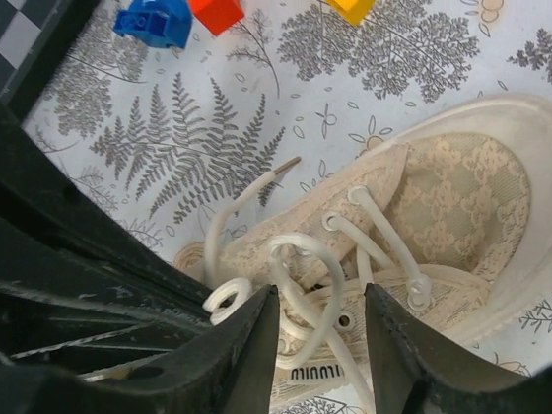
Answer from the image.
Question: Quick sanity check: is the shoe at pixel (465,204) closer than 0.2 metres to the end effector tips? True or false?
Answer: True.

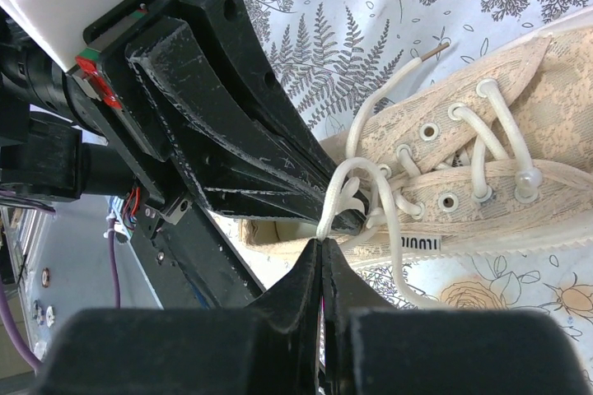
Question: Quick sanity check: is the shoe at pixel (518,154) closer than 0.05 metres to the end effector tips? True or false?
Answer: False.

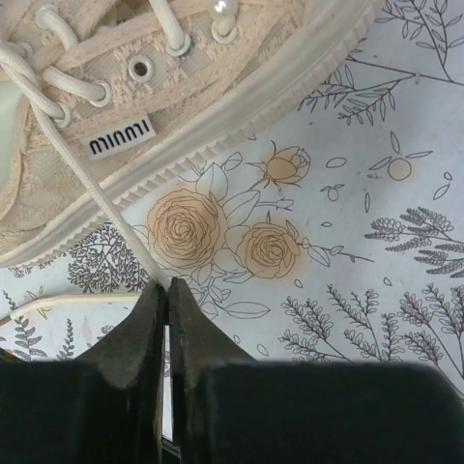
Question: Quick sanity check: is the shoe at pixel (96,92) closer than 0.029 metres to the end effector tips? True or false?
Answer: False.

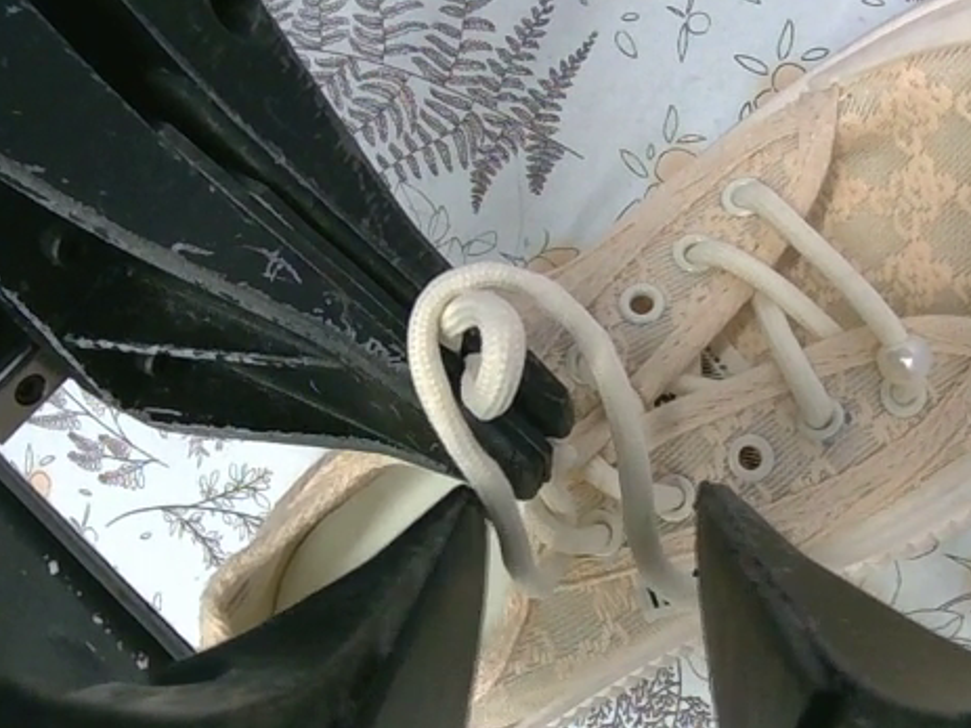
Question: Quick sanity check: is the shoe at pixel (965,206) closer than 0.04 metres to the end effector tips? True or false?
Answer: False.

